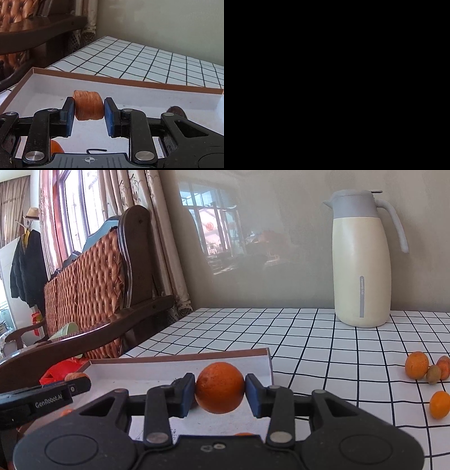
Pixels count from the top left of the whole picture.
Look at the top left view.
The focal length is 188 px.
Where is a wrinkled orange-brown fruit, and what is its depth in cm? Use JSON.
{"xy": [88, 108], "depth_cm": 13.1}
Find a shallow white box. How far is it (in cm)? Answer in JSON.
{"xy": [140, 88], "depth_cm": 26.9}
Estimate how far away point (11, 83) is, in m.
0.472
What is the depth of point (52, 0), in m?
0.527
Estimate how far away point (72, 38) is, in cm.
66.7
